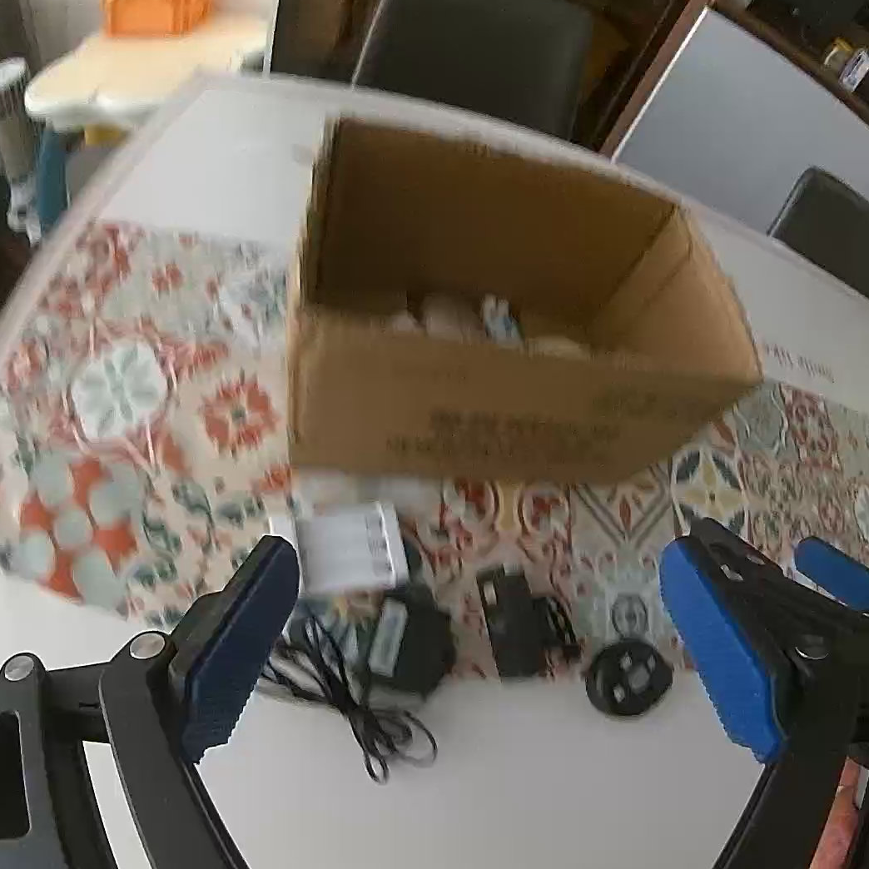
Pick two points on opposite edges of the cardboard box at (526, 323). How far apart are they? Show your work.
Actual size ≈ 19.5 cm
Edges: (509, 479), (544, 162)
Size in the image = sqrt((544 - 509)^2 + (479 - 162)^2) = 319 px
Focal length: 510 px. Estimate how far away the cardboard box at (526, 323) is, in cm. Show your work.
Depth = focal length * actual size / size in the image = 510 * 19.5 / 319 = 31.2 cm
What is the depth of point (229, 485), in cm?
28.1
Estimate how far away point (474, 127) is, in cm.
55.1
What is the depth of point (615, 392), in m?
0.231
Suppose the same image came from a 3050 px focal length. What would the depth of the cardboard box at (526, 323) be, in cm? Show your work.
Depth = focal length * actual size / size in the image = 3050 * 19.5 / 319 = 186.4 cm
